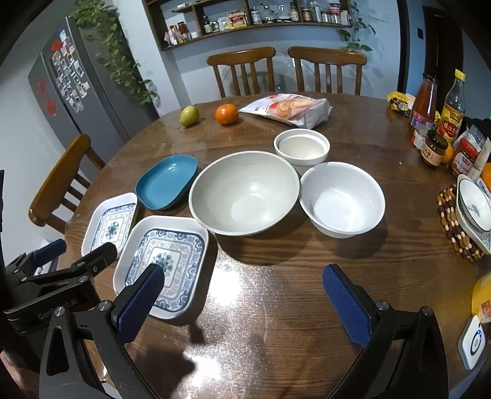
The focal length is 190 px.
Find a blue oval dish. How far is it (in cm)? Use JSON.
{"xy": [164, 184], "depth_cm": 36.2}
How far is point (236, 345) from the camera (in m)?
0.175
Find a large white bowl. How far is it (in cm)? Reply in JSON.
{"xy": [246, 191], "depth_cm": 29.4}
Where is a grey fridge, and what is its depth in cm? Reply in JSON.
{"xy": [106, 108], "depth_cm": 87.1}
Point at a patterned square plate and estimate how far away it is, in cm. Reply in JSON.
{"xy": [172, 243], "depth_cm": 27.2}
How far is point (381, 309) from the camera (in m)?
0.060
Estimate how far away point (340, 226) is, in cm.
23.6
